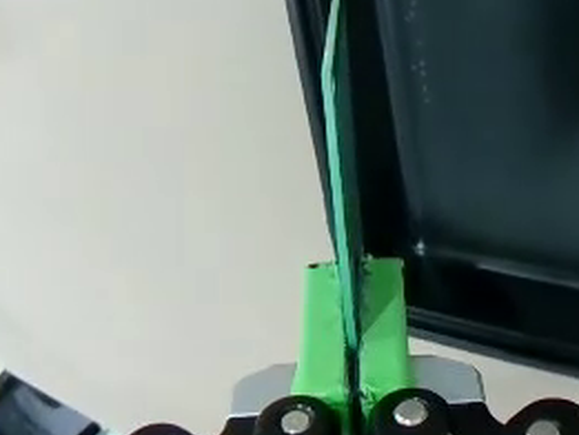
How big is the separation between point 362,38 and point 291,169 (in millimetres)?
77

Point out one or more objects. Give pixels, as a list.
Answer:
- BCB [340,143]

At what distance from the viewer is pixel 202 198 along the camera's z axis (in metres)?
0.339

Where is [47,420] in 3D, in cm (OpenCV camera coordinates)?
(-104.5, 88.1, 329.7)

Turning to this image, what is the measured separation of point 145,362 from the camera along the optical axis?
1.479 feet

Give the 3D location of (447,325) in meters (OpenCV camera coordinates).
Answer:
(0.049, 0.035, 0.250)

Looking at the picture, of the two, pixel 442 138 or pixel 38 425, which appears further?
pixel 38 425

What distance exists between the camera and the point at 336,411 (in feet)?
0.380

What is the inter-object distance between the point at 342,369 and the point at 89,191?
29.4cm

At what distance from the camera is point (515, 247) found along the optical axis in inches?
9.82

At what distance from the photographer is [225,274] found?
1.171 feet

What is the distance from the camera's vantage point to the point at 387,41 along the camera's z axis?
0.236m

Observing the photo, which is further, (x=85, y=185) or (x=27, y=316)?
(x=27, y=316)

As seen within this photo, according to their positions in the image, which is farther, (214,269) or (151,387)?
(151,387)

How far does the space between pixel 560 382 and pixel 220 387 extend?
196 millimetres

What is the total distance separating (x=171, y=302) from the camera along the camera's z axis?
1.309 ft

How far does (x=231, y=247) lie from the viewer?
13.51 inches

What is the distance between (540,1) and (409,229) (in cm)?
9.5
